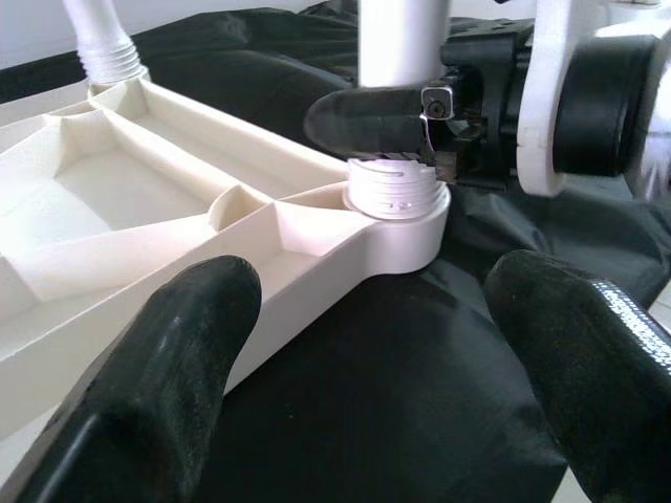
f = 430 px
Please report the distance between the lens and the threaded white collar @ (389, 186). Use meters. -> About 0.200 meters
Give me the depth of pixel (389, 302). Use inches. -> About 9.0 inches
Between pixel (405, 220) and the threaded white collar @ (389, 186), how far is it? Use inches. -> About 0.8 inches
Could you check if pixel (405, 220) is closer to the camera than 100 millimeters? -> No
